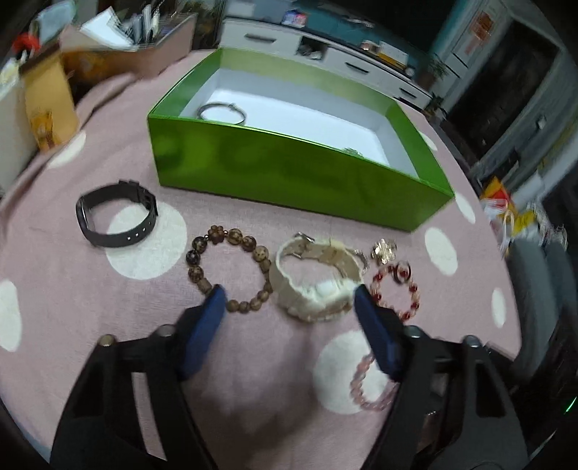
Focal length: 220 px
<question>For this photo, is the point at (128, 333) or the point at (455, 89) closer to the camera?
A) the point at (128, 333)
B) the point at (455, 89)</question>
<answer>A) the point at (128, 333)</answer>
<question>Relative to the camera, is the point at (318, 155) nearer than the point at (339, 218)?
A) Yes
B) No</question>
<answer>A) Yes</answer>
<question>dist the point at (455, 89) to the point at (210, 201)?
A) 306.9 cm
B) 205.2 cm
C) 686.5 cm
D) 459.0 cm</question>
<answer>A) 306.9 cm</answer>
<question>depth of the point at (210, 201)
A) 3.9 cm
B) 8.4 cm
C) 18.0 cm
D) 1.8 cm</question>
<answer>C) 18.0 cm</answer>
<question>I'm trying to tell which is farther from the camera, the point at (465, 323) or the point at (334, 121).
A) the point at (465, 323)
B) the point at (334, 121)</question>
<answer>B) the point at (334, 121)</answer>
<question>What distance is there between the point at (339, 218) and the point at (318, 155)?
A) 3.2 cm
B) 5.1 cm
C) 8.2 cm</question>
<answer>C) 8.2 cm</answer>
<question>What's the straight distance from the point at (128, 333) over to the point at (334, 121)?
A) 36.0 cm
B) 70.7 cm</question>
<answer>A) 36.0 cm</answer>
